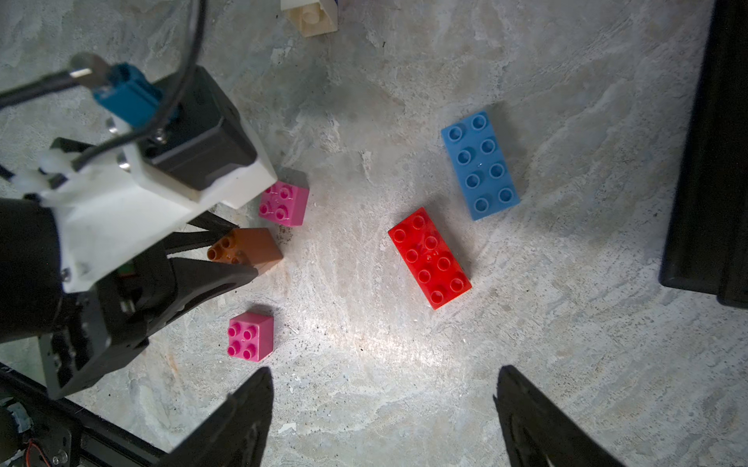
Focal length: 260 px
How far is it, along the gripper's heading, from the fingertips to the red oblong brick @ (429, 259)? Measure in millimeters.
94
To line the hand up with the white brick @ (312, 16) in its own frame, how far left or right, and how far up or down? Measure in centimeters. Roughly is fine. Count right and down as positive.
[-5, -13]
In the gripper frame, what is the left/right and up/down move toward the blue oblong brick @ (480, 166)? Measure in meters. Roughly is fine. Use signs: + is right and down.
[+0.06, -0.05]
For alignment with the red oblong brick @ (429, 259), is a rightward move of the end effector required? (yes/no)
Yes
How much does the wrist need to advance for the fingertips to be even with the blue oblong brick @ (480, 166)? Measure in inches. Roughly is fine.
4
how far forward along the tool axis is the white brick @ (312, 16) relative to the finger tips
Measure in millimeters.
179
